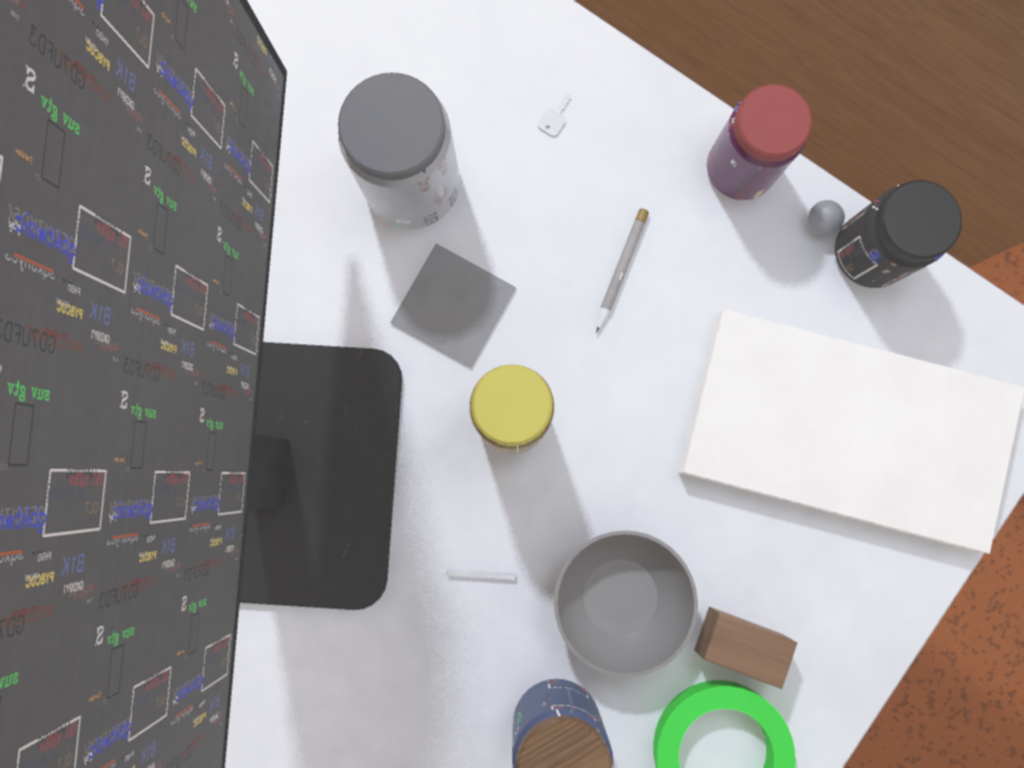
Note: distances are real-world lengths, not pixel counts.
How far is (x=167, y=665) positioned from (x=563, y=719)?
0.28 metres

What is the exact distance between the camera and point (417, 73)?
2.713 ft

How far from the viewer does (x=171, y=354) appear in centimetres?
48.4

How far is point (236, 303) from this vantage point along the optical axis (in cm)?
58.7

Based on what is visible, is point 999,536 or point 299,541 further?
point 999,536

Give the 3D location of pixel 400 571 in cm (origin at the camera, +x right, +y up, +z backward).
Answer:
(-9.4, -15.8, -78.3)

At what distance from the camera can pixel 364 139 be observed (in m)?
0.68

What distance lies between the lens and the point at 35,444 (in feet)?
1.16

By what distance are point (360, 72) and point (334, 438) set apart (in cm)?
32.6

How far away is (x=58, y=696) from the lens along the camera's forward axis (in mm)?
384

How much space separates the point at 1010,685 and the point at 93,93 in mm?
1592

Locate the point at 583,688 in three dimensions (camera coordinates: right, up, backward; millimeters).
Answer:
(59, -251, -765)

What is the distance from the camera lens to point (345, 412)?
30.98 inches

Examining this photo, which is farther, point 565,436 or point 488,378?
point 565,436

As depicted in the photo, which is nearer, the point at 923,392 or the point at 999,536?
the point at 923,392

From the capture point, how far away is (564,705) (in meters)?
0.68

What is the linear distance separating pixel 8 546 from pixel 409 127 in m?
0.43
